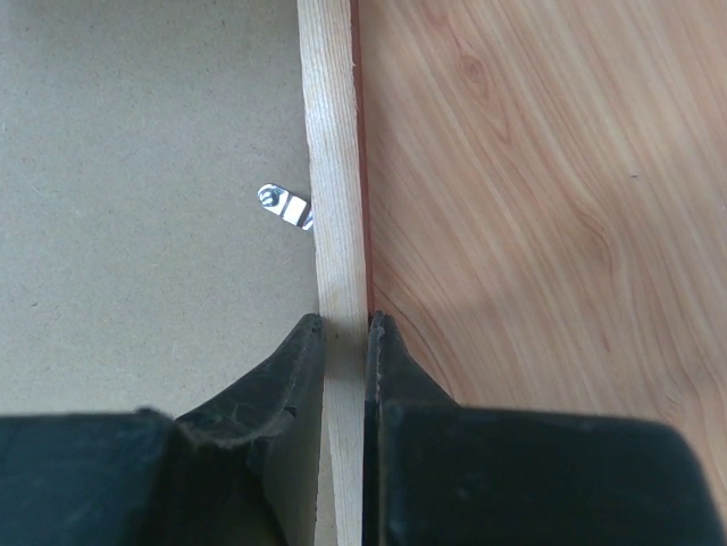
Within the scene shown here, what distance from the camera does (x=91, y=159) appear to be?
155 mm

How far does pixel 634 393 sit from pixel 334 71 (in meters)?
0.13

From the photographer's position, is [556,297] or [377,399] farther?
[556,297]

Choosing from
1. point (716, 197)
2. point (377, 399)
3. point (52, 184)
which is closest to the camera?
point (377, 399)

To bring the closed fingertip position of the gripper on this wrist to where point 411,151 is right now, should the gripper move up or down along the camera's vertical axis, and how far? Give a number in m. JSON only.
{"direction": "up", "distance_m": 0.053}

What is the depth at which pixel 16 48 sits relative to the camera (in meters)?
0.15

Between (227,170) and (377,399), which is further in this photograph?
(227,170)

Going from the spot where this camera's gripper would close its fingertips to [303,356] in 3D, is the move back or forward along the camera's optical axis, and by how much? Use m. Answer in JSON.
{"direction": "back", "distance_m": 0.042}

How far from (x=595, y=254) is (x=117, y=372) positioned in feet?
0.53

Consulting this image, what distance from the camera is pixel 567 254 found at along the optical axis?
14.6 cm

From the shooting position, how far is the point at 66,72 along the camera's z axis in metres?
0.15

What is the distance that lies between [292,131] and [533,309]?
92 mm

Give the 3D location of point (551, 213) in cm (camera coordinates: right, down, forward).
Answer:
(5.6, -1.8, 14.5)

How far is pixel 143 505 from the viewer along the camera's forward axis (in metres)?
0.04

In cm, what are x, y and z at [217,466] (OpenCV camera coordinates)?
(-1.4, 1.9, 4.7)

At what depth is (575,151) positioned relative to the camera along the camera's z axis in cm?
14.0

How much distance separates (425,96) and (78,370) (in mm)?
149

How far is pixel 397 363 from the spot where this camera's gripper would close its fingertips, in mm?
49

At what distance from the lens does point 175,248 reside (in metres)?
0.16

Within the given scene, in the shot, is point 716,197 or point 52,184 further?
point 52,184

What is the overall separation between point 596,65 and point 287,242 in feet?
0.34

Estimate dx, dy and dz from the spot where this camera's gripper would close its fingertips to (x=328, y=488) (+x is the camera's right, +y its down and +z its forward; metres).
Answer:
(-0.004, 0.055, 0.013)

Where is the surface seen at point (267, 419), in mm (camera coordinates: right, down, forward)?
(-15, 22, 74)

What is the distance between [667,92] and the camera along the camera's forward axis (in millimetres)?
134

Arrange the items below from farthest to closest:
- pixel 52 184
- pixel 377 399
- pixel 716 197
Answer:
pixel 52 184 → pixel 716 197 → pixel 377 399

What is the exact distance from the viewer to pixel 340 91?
0.426ft

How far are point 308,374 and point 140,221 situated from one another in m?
0.09
